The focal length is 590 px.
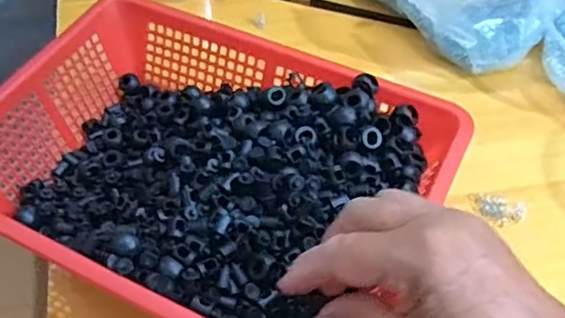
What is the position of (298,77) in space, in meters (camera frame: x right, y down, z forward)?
(0.011, -0.060, 0.446)

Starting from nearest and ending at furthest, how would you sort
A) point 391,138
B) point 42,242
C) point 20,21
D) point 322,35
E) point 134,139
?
1. point 42,242
2. point 391,138
3. point 134,139
4. point 322,35
5. point 20,21

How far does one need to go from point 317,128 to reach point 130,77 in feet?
0.582

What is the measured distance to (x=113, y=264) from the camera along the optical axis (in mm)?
318

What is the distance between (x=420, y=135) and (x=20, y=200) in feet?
0.949

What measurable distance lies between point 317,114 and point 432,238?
0.175 meters

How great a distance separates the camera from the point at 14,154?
413mm

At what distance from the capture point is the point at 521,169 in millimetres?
480

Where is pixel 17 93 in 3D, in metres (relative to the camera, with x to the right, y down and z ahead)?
(-0.188, -0.047, 0.410)

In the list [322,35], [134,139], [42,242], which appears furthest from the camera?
[322,35]

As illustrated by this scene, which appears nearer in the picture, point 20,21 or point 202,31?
point 202,31

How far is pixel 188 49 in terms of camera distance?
475 mm

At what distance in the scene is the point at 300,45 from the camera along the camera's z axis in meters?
0.561

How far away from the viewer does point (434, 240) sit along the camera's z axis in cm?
24.7

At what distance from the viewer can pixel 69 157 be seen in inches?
17.67

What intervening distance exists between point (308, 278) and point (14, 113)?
9.95 inches

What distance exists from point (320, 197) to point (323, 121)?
5.6 cm

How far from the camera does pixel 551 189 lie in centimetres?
46.4

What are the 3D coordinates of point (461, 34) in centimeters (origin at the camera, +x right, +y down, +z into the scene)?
(15.1, -10.5, 52.8)

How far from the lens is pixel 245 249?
1.129 feet

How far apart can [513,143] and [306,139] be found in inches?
7.80

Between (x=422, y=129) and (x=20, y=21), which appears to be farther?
(x=20, y=21)
